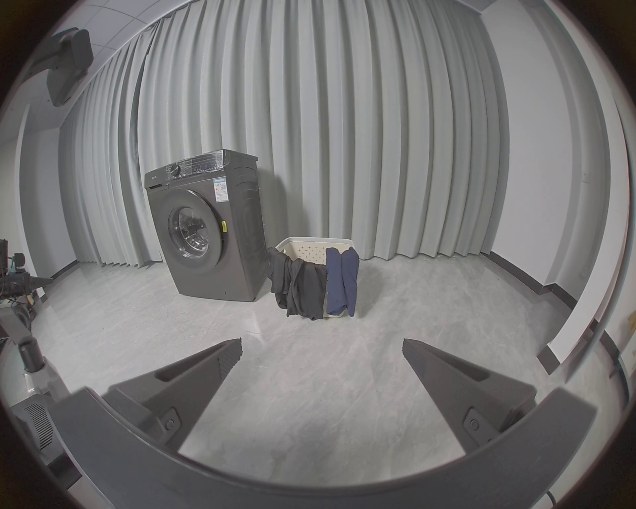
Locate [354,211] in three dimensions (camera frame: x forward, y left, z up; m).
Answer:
(1.323, -0.285, 0.335)

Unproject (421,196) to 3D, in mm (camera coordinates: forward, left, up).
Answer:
(1189, -809, 458)

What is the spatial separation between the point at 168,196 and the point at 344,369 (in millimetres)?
1193

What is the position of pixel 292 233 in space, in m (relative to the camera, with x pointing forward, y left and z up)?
(1.338, 0.199, 0.165)

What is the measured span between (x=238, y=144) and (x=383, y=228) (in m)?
1.294

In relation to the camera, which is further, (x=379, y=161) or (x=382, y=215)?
(x=382, y=215)

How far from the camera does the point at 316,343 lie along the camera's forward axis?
2.388ft

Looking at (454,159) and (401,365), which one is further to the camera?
(454,159)

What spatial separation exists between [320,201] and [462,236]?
1.387 metres

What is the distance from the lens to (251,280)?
965mm

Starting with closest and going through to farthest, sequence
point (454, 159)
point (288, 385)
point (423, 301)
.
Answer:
1. point (288, 385)
2. point (423, 301)
3. point (454, 159)

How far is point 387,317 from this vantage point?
0.848m

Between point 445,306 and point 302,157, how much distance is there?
1387mm

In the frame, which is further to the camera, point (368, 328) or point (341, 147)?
point (341, 147)

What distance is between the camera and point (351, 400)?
48.8 cm

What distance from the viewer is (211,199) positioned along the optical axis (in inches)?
28.54

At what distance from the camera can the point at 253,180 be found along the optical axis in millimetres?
977

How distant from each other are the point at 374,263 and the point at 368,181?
0.655m

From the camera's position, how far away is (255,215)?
1027 mm

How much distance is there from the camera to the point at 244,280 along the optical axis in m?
0.907

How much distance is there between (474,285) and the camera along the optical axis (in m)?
1.016

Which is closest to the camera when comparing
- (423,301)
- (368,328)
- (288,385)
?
(288,385)

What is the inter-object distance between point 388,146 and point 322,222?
758mm
